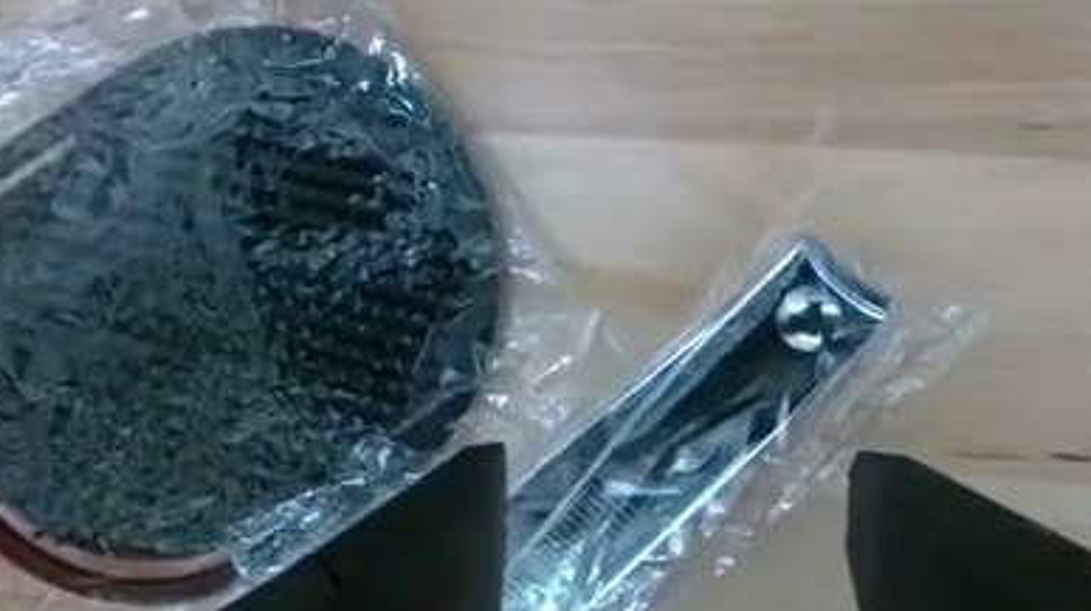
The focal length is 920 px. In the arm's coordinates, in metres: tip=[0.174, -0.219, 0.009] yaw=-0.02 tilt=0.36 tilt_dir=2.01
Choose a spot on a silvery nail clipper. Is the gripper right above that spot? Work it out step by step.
Silvery nail clipper: at (692, 437)
Going straight down, the gripper lands at: (689, 443)
Error right in the picture: about 0.000 m
Error up in the picture: about 0.001 m
Picture right, in the arm's axes = (cos(yaw), sin(yaw)) = (cos(-0.02), sin(-0.02)) = (1.000, -0.020)
Picture up, in the arm's axes = (-sin(yaw), cos(yaw)) = (0.020, 1.000)
Move = error right * picture right + error up * picture up = 0.000 * (1.000, -0.020) + 0.001 * (0.020, 1.000) = (0.000, 0.001) m
Target = tip + move = (0.174, -0.219) + (0.000, 0.001) = (0.174, -0.218) m
Length of the move = sqrt(0.000^2 + 0.001^2) = 0.001 m
Lined up (within 0.02 m)? 0.001 < 0.02, so yes
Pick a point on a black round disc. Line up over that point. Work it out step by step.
Black round disc: at (210, 319)
Going straight down, the gripper lands at: (689, 443)
Error right in the picture: about -0.069 m
Error up in the picture: about 0.018 m
Picture right, in the arm's axes = (cos(yaw), sin(yaw)) = (cos(-0.02), sin(-0.02)) = (1.000, -0.020)
Picture up, in the arm's axes = (-sin(yaw), cos(yaw)) = (0.020, 1.000)
Move = error right * picture right + error up * picture up = -0.069 * (1.000, -0.020) + 0.018 * (0.020, 1.000) = (-0.069, 0.019) m
Target = tip + move = (0.174, -0.219) + (-0.069, 0.019) = (0.105, -0.200) m
Length of the move = sqrt((-0.069)^2 + 0.019^2) = 0.072 m
Lined up before the move (within 0.02 m)? 0.072 >= 0.02, so no
